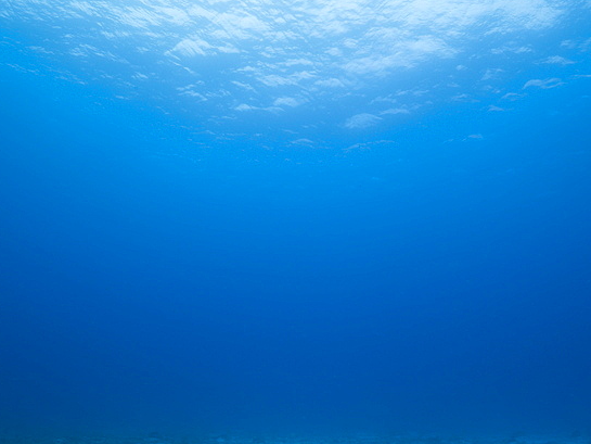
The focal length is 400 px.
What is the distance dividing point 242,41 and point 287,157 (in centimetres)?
1870

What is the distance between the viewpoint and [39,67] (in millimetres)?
33783

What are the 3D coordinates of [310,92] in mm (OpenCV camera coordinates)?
(1529, -9388, 31824)

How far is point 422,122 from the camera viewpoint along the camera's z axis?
34.9m

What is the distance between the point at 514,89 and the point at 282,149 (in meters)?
22.0

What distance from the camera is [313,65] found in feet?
93.8

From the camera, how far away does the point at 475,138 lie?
3777 centimetres

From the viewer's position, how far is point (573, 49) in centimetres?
2561

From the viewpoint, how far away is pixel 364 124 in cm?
3593

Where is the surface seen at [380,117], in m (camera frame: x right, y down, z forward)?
(7.58, -8.48, 34.74)

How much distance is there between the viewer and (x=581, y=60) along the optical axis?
87.4 ft

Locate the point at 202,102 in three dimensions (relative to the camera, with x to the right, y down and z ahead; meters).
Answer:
(-7.13, -9.19, 34.88)

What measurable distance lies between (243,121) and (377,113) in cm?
1180

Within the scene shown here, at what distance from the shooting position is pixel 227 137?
41.2 meters

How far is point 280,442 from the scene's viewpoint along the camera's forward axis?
1939 centimetres

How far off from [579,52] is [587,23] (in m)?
2.85

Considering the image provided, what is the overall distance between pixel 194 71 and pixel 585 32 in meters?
25.3
